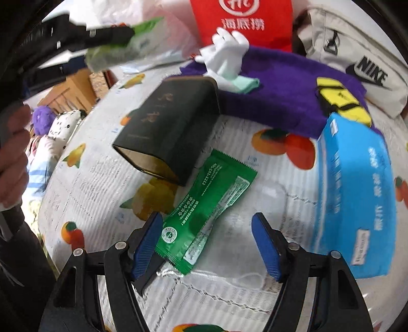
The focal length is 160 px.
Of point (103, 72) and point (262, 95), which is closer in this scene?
point (262, 95)

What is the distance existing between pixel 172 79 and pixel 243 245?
0.681 ft

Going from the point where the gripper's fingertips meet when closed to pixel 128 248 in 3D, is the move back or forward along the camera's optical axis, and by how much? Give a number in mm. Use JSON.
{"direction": "back", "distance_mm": 60}

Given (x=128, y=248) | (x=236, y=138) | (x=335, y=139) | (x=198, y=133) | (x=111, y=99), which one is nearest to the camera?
(x=128, y=248)

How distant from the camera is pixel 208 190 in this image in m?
0.152

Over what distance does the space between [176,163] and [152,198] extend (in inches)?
2.47

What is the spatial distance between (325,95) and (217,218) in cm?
22.4

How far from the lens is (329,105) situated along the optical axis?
0.499ft

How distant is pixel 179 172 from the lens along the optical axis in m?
0.148

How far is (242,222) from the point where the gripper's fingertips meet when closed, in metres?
0.037

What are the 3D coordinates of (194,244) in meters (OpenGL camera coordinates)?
(-0.012, -0.064, -0.132)

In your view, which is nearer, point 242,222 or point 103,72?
point 242,222

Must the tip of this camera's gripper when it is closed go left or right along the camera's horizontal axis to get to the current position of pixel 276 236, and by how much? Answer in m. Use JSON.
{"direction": "right", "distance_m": 0.039}

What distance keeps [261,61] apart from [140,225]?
37.1 centimetres

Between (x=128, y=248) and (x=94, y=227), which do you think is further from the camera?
(x=94, y=227)

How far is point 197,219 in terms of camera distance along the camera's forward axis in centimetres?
14.2

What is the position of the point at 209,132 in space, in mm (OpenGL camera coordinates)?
(3, 50, -189)

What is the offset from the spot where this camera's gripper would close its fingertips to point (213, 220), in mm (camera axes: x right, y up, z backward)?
(5, -6, -10)

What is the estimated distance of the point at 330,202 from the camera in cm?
9.9

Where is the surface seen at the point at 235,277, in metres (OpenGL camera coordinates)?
(0.026, -0.095, -0.119)

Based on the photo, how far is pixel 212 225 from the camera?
137 mm

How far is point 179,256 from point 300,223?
121mm

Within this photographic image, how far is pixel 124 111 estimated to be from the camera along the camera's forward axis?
10.69 inches

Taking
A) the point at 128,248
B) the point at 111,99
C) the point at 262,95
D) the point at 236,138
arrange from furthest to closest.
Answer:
the point at 111,99 → the point at 262,95 → the point at 236,138 → the point at 128,248

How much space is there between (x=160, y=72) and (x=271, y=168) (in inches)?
13.92

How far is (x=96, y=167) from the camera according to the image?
216 mm

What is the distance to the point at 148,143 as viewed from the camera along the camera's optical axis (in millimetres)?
126
